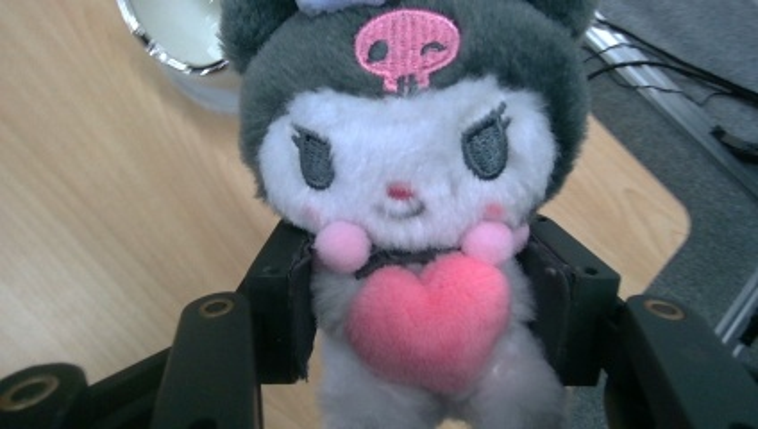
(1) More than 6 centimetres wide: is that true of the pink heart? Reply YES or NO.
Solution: NO
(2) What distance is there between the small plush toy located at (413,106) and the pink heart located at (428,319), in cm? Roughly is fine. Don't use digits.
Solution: four centimetres
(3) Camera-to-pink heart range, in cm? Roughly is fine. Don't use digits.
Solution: seven centimetres
